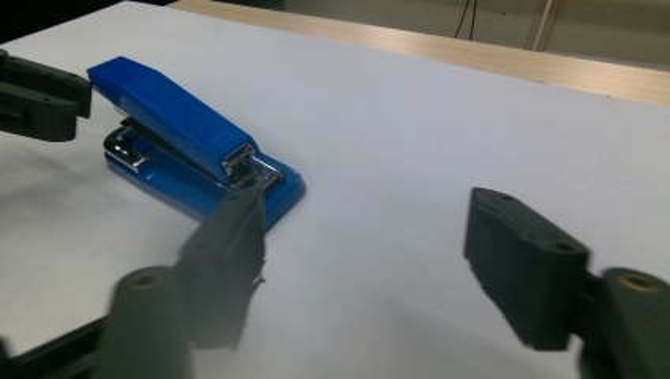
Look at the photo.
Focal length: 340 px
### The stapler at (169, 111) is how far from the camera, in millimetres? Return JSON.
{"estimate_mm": 171}

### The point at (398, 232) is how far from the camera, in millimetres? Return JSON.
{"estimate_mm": 165}

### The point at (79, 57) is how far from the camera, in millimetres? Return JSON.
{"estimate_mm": 357}

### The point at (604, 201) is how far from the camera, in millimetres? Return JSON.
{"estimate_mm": 168}

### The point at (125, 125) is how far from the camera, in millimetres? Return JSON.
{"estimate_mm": 204}

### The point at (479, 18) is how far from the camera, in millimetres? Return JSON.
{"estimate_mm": 1234}

